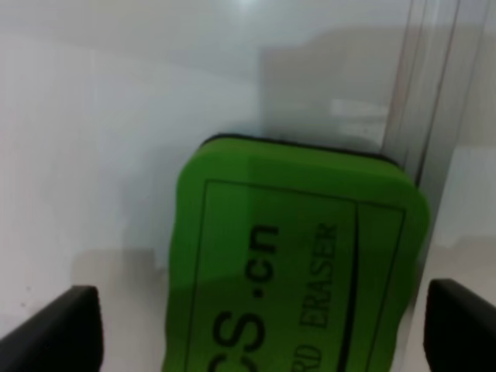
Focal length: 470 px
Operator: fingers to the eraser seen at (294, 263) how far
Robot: 1.4 cm.
